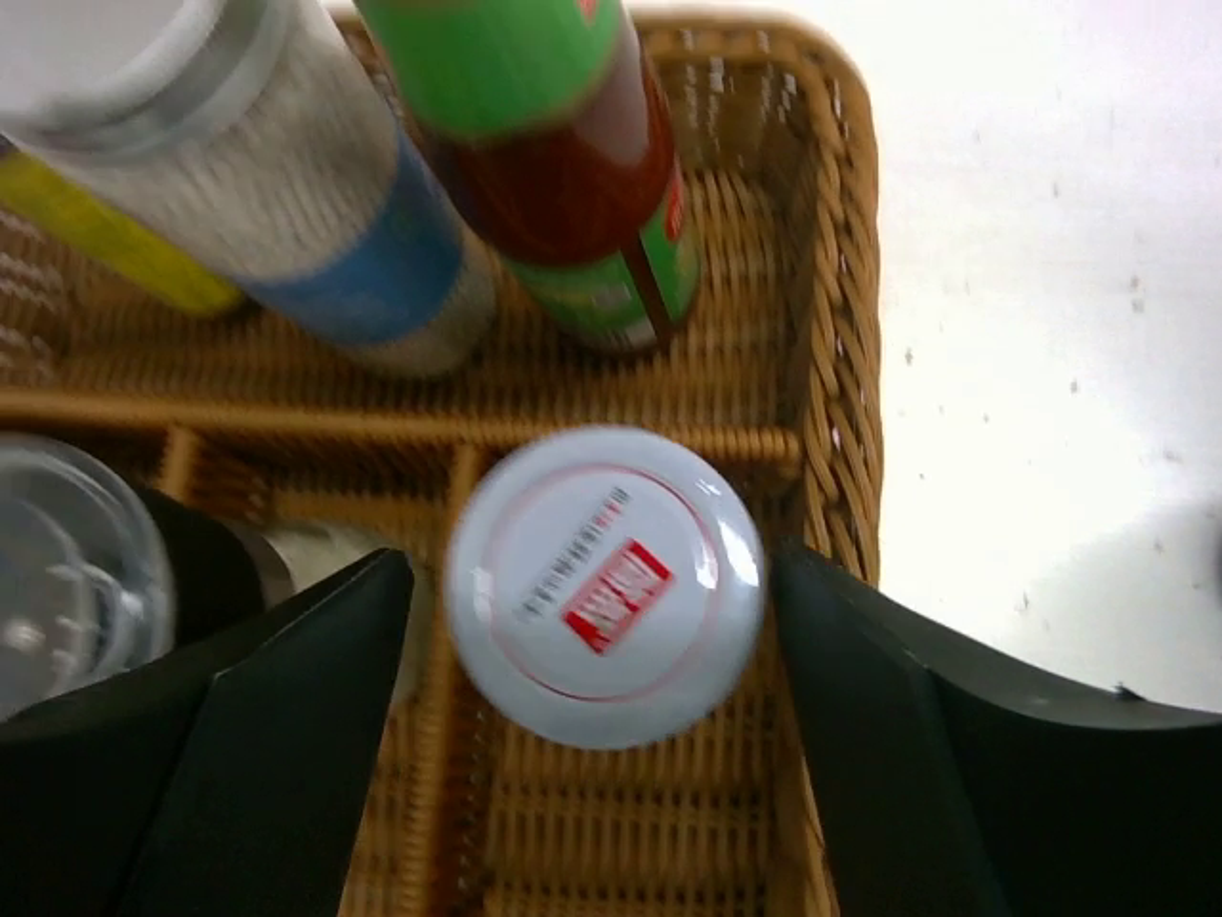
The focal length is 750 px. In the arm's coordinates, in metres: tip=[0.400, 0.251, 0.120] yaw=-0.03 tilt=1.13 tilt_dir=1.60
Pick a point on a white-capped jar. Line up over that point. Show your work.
White-capped jar: pixel (604, 562)
Spot straight below the gripper: (589, 562)
Error right in the picture ~ 0.003 m
Error up in the picture ~ -0.001 m
Picture right, in the arm's axes = (cos(yaw), sin(yaw)) = (cos(-0.03), sin(-0.03)) = (1.000, -0.030)
Picture up, in the arm's axes = (-sin(yaw), cos(yaw)) = (0.030, 1.000)
Move = error right * picture right + error up * picture up = 0.003 * (1.000, -0.030) + (-0.001) * (0.030, 1.000) = (0.003, -0.001) m
New position = tip + move = (0.400, 0.251) + (0.003, -0.001) = (0.403, 0.250) m
Length of the move = sqrt(0.003**2 + (-0.001)**2) = 0.003 m
Lined up before moving (within 0.02 m)? 0.003 < 0.02, so yes
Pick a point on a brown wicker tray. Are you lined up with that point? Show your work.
Brown wicker tray: pixel (252, 425)
Spot straight below the gripper: (589, 562)
Error right in the picture ~ -0.099 m
Error up in the picture ~ 0.044 m
Picture right, in the arm's axes = (cos(yaw), sin(yaw)) = (cos(-0.03), sin(-0.03)) = (1.000, -0.030)
Picture up, in the arm's axes = (-sin(yaw), cos(yaw)) = (0.030, 1.000)
Move = error right * picture right + error up * picture up = -0.099 * (1.000, -0.030) + 0.044 * (0.030, 1.000) = (-0.098, 0.047) m
New position = tip + move = (0.400, 0.251) + (-0.098, 0.047) = (0.302, 0.298) m
Length of the move = sqrt((-0.098)**2 + 0.047**2) = 0.109 m
Lined up (within 0.02 m)? 0.109 >= 0.02, so no
